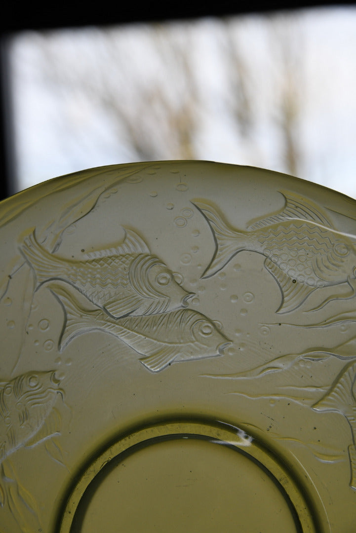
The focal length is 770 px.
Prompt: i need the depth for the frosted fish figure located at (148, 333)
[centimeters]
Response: Somewhere near 28.4 cm.

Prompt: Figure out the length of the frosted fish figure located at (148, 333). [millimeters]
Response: About 61 mm, I think.

